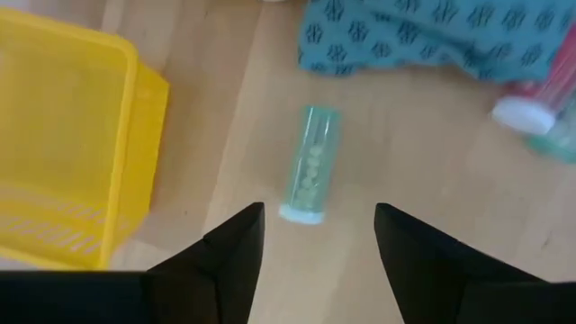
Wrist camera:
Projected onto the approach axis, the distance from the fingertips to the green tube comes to 6 centimeters.
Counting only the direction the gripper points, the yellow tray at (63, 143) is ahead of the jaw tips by 8 centimeters.
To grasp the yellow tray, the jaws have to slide left.
